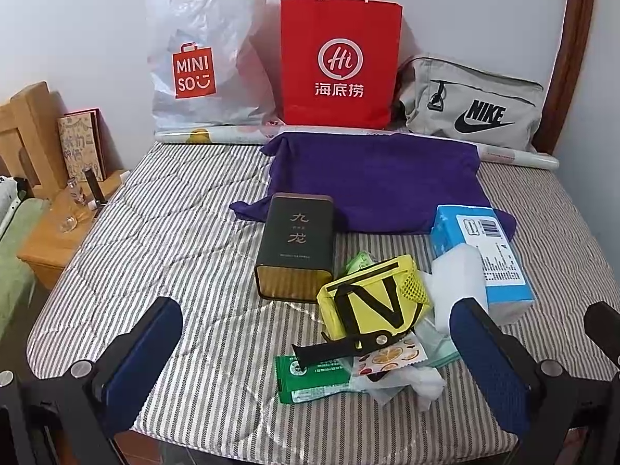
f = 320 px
Of the white Miniso bag at pixel x=203, y=55 and the dark tea tin at pixel x=296, y=246, the narrower object in reality is the dark tea tin.
Judged by distance to the camera, the white Miniso bag at pixel x=203, y=55 versus the white foam block at pixel x=458, y=279 is farther.
The answer for where the red paper bag at pixel x=338, y=61 is vertically in the image relative to the green packet is up.
In this picture, the grey Nike bag at pixel x=473, y=108 is positioned, with respect to the yellow pouch, to the right.
Answer: to be horizontally centred in the photo, the white foam block at pixel x=458, y=279 moves left.
